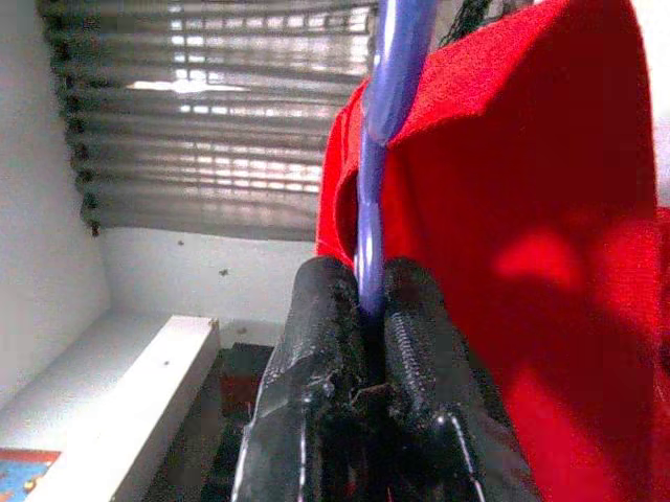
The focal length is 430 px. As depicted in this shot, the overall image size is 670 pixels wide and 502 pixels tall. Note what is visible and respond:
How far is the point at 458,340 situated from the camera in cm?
6.8

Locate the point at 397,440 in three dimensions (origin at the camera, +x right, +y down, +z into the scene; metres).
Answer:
(0.009, 0.027, 0.059)

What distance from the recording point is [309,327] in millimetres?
66

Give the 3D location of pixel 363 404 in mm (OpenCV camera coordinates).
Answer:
(4, 22, 60)

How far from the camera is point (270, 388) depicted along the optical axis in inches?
2.39

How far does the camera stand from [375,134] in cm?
6.7

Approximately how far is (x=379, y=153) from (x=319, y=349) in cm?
3.2

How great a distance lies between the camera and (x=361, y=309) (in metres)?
0.074

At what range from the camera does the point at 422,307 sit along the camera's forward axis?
0.234ft

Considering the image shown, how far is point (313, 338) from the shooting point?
0.064 meters

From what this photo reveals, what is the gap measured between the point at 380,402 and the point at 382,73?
48 mm

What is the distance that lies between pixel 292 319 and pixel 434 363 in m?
0.024

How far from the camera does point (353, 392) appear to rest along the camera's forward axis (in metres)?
0.059

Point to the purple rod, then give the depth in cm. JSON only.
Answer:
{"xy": [393, 84], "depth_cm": 6.2}
